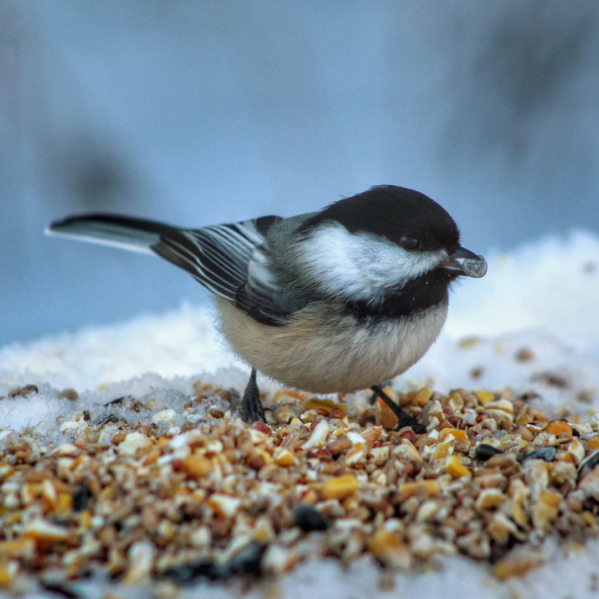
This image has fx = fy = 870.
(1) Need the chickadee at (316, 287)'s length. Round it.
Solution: Approximately 5 inches
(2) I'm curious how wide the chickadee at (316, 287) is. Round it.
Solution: Approximately 2 inches
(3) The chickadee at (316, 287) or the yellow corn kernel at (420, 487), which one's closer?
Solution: The yellow corn kernel
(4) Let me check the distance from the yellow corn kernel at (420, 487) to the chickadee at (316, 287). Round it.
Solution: Approximately 3 inches
